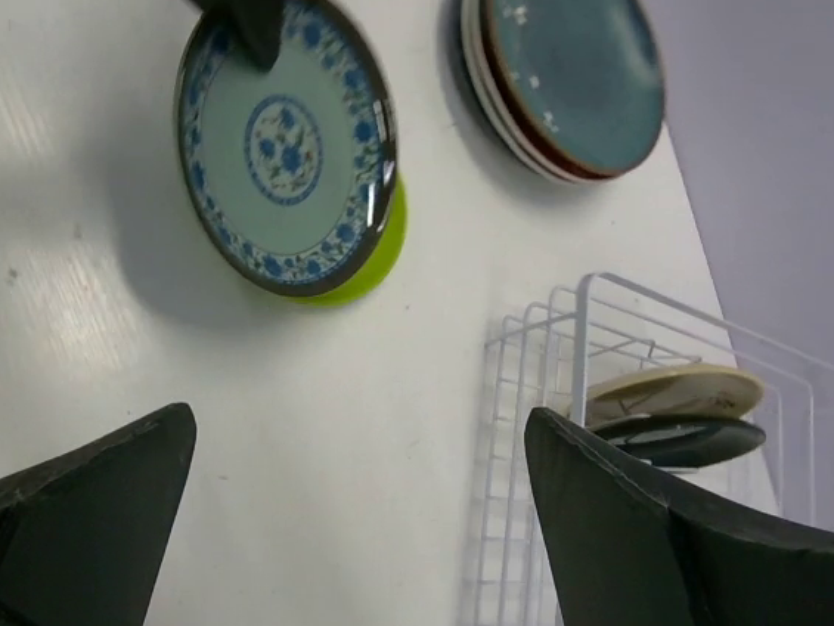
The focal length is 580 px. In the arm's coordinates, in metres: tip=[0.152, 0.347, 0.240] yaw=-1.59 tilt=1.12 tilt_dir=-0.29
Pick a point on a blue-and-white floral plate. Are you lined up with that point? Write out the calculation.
Blue-and-white floral plate: at (288, 146)
Spot straight below the gripper: (187, 437)
Gap right in the image ≈ 0.025 m
Gap up in the image ≈ 0.150 m
Image right, in the arm's axes = (cos(yaw), sin(yaw)) = (cos(-1.59), sin(-1.59)) = (-0.019, -1.000)
Image up, in the arm's axes = (-sin(yaw), cos(yaw)) = (1.000, -0.019)
Move = gap right * image right + gap up * image up = 0.025 * (-0.019, -1.000) + 0.150 * (1.000, -0.019) = (0.150, -0.028) m
Target = tip + move = (0.152, 0.347) + (0.150, -0.028) = (0.302, 0.319) m
Distance to move = sqrt(0.150^2 + (-0.028)^2) = 0.153 m
Lined up (within 0.02 m)? 0.153 >= 0.02, so no
